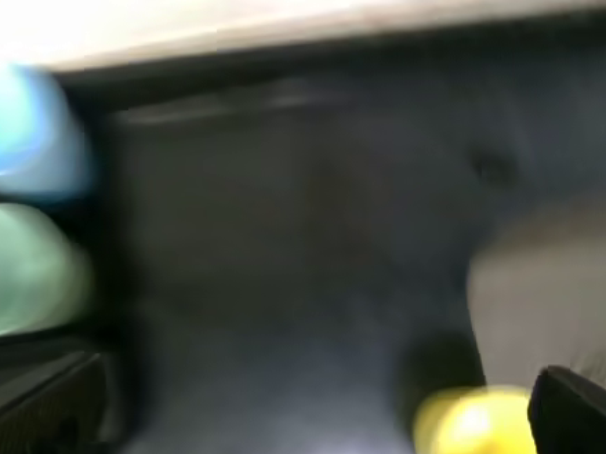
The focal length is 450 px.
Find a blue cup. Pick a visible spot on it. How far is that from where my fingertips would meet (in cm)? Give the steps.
Where the fingertips would meet: pixel (296, 414), depth ≈ 9.6 cm
Blue cup: pixel (3, 140), depth ≈ 25.9 cm
Forward = object depth - fingertip depth = 25.9 - 9.6 = 16.3 cm
Right of the fingertips ≈ -17.0 cm
Down from the fingertips ≈ -9.9 cm
Total distance = sqrt(forward^2 + right^2 + down^2) = sqrt(16.3^2 + (-17.0)^2 + (-9.9)^2) = 25.5 cm
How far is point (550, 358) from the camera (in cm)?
31.4
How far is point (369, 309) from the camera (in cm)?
32.2
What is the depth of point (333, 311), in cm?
32.2
